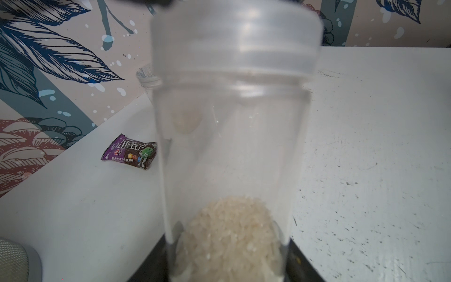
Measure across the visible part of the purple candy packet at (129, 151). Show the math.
Real span: about 4.5 cm
Edge pixels: (127, 163), (132, 139)
Span in pixels = sqrt((132 - 127)^2 + (163 - 139)^2) = 25 px
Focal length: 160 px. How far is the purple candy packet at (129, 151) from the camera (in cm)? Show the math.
Distance = focal length * real span / span in pixels = 160 * 4.5 / 25 = 28.8 cm
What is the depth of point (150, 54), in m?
0.540
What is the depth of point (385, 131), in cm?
24.9
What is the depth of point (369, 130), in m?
0.256
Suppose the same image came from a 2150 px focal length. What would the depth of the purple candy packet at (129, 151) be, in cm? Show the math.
Distance = focal length * real span / span in pixels = 2150 * 4.5 / 25 = 387.0 cm
